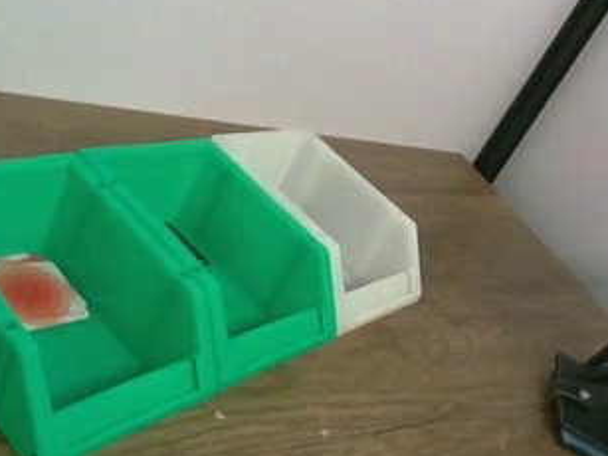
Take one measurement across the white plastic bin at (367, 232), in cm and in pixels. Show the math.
Actual size ≈ 18.9 cm
Edge pixels: (282, 131), (396, 308)
Size in pixels = √((396 − 282)² + (308 − 131)²) = 211 px
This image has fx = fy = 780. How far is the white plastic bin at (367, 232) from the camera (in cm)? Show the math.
Depth = focal length × actual size ÷ size in pixels = 780 × 18.9 ÷ 211 = 69.9 cm
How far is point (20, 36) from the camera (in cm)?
64.3
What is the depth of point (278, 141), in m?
0.68
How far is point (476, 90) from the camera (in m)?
0.99
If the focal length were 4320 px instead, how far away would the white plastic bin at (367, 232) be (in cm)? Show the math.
Depth = focal length × actual size ÷ size in pixels = 4320 × 18.9 ÷ 211 = 387.0 cm
